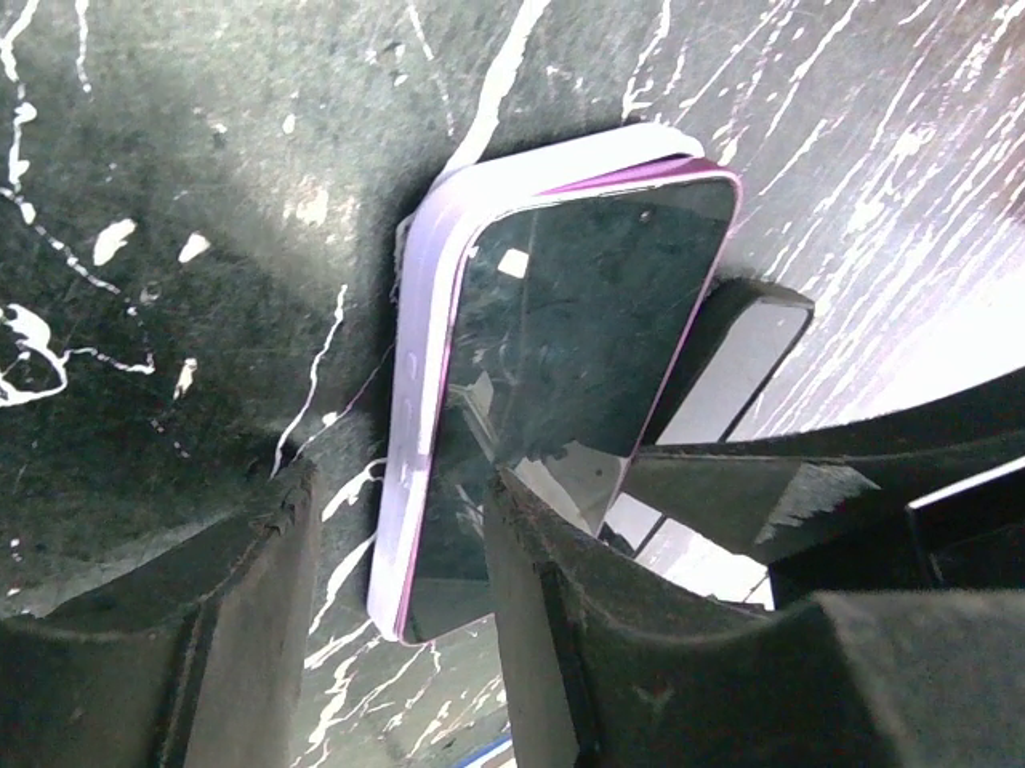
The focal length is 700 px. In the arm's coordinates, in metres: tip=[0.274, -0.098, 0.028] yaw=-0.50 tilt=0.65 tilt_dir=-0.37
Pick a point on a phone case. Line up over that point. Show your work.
Phone case: pixel (548, 175)
Spot straight below the gripper: (391, 464)
Gap right in the image ≈ 0.034 m
Gap up in the image ≈ 0.059 m
Image right, in the arm's axes = (cos(yaw), sin(yaw)) = (cos(-0.50), sin(-0.50)) = (0.878, -0.479)
Image up, in the arm's axes = (-sin(yaw), cos(yaw)) = (0.479, 0.878)
Move = gap right · image right + gap up · image up = 0.034 · (0.878, -0.479) + 0.059 · (0.479, 0.878) = (0.058, 0.036) m
Target = tip + move = (0.274, -0.098) + (0.058, 0.036) = (0.332, -0.062) m
Distance to move = √(0.058² + 0.036²) = 0.068 m
Lined up before moving (within 0.02 m)? 0.068 ≥ 0.02, so no
